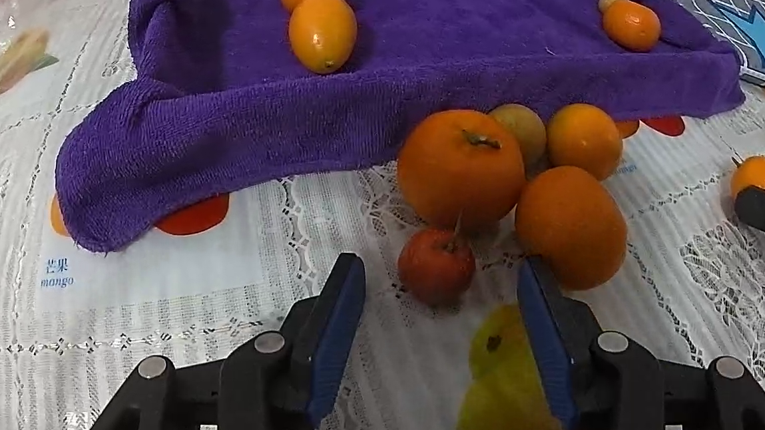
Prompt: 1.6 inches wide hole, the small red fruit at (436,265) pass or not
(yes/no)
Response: Yes

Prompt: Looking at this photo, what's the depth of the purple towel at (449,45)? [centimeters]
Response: 21.1 centimeters

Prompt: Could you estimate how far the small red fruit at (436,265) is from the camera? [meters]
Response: 0.116 meters

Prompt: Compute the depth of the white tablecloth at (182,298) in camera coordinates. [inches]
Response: 4.2 inches

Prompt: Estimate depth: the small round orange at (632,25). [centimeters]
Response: 23.1 centimeters

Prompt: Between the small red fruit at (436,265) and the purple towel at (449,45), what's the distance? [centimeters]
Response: 13.2 centimeters

